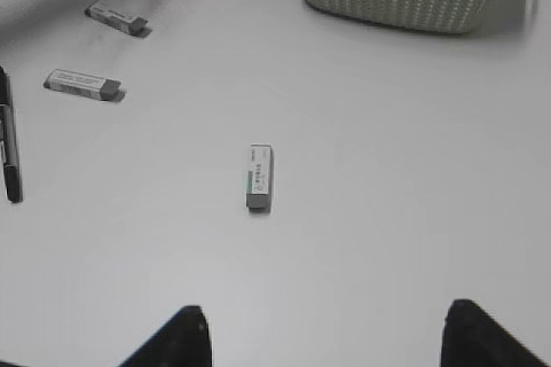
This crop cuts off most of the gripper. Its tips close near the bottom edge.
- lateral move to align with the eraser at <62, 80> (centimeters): left by 20.4
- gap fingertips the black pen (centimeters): 42.0
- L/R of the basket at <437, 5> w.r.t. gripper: right
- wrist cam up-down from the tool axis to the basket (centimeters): up by 4.9
